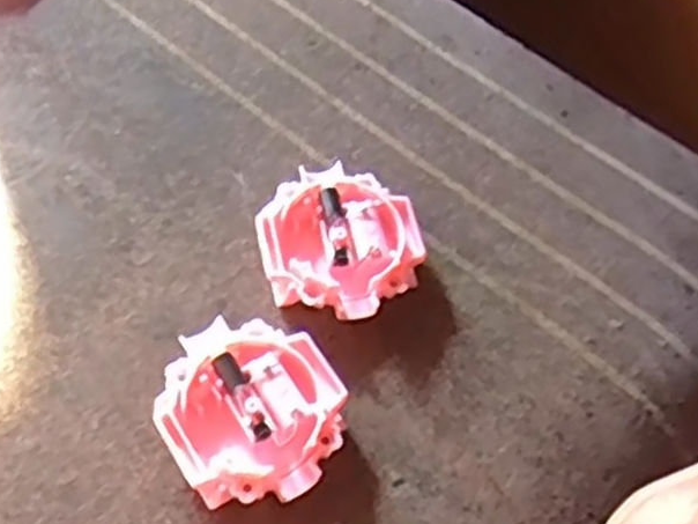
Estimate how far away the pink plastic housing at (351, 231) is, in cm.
29.9
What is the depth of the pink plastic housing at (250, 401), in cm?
26.6
